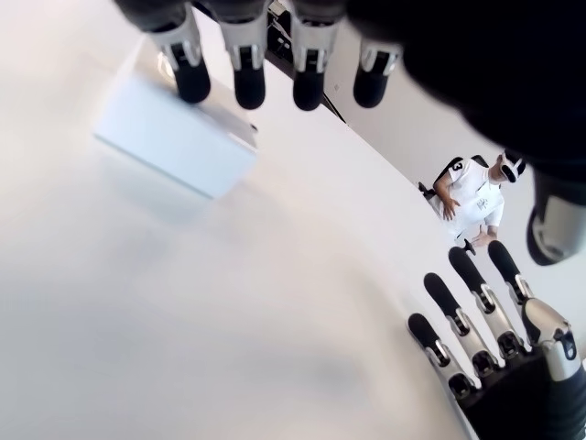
Check: the spot at pixel <482, 360> nearer than 24 cm to camera? True or false? true
